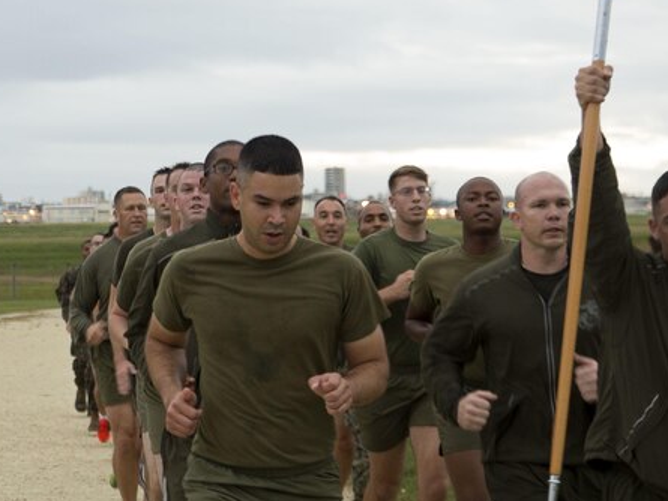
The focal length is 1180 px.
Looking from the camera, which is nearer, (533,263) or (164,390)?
(164,390)

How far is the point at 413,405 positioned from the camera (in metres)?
7.23

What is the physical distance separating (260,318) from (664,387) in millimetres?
1522

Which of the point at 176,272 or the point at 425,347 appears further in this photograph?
the point at 425,347

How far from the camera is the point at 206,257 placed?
4720mm

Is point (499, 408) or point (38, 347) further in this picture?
point (38, 347)

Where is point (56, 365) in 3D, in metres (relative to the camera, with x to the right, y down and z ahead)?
(-5.43, 2.25, 22.61)

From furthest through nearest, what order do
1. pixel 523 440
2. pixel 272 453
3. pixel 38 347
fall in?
pixel 38 347, pixel 523 440, pixel 272 453

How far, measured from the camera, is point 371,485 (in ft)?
24.5

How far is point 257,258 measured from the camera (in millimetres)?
4670

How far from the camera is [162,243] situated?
630cm

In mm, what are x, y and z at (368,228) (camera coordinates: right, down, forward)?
(304, -195, 10723)

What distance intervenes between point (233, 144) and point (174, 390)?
6.04ft

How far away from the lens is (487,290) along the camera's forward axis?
566cm

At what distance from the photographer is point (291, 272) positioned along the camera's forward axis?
4.64 m

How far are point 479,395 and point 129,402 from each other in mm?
4091

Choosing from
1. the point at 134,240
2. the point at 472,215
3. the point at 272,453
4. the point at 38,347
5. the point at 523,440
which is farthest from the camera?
the point at 38,347

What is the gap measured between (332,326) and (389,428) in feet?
9.07

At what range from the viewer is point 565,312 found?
5.19 metres

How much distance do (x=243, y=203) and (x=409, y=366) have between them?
3.07m

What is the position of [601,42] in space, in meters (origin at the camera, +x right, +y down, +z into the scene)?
(1.12, -0.88, 5.07)

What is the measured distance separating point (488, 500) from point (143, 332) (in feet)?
6.86

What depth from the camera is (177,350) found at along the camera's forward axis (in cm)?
497
